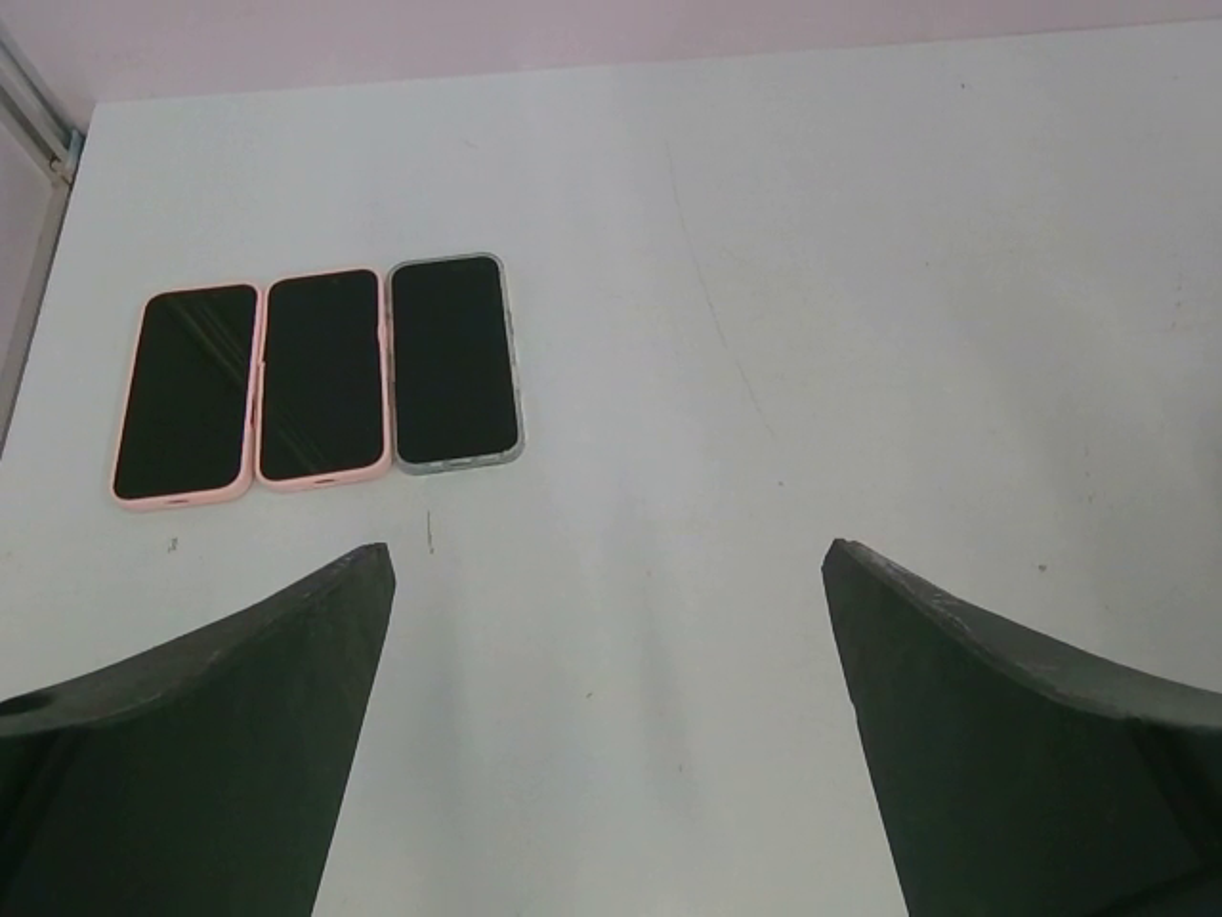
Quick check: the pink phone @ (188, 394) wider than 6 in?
No.
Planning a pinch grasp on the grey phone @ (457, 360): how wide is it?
About 2.8 in.
